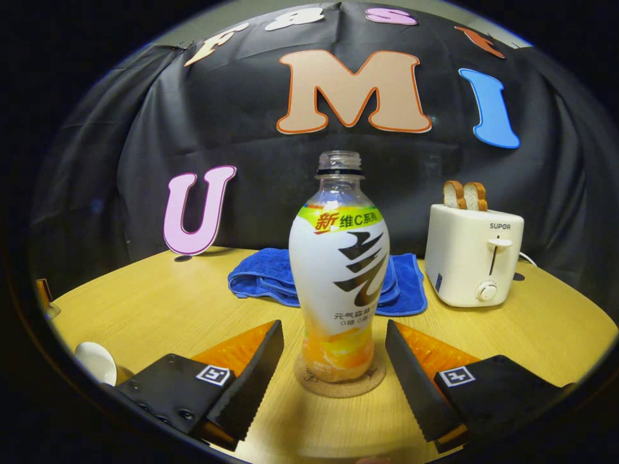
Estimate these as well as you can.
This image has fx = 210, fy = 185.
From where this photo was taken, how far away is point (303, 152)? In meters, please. 0.470 m
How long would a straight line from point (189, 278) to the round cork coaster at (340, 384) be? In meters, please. 0.382 m
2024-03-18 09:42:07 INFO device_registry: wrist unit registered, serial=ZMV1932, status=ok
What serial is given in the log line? ZMV1932
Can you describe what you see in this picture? A bottle stands on a round coaster on a wooden table between two gripper jaws, with a blue towel, a white toaster and colourful cut-out letters against a black cloth behind it.
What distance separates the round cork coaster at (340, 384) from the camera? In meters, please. 0.127 m
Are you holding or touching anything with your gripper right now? No, the jaws are open and not touching anything.
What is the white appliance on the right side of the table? A toaster
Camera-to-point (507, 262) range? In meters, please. 0.182 m
